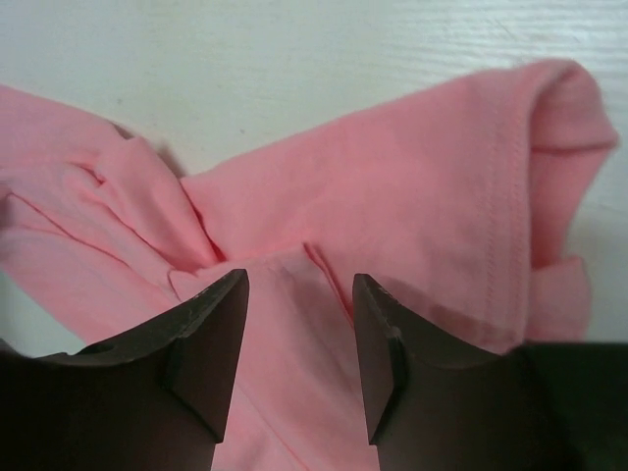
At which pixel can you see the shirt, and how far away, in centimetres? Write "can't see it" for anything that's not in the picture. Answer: (412, 187), 14.7cm
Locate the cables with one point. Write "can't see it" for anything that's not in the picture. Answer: can't see it
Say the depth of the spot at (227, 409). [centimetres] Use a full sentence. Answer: The spot at (227, 409) has a depth from the camera of 12.0cm.
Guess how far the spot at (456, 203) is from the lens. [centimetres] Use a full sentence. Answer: The camera is separated from the spot at (456, 203) by 13.6cm.
